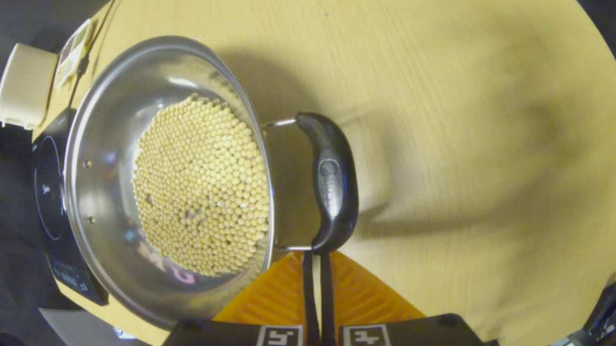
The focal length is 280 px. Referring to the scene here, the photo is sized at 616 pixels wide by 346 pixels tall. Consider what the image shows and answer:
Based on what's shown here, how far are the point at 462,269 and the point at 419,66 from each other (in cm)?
17.3

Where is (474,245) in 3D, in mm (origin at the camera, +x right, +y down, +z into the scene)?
(116, 62, 160)

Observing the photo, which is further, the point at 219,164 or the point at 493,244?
the point at 219,164

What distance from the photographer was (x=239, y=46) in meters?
0.23

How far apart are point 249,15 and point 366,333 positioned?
0.29 metres

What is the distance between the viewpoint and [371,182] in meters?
0.19

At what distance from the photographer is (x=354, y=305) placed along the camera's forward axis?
3.65 inches

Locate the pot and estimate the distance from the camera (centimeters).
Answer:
(107,169), 25.1 centimeters

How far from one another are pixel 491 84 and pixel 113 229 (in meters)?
0.40

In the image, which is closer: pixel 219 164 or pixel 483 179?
pixel 483 179

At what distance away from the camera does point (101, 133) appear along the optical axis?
234 millimetres

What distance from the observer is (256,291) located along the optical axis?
0.10m

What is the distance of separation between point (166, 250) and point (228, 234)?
0.09 meters

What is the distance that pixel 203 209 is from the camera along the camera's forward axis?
0.23 m

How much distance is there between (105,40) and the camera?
0.33 metres

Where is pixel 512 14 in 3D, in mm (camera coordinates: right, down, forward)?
(177, -146, 143)

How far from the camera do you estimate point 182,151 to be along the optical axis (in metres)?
0.23
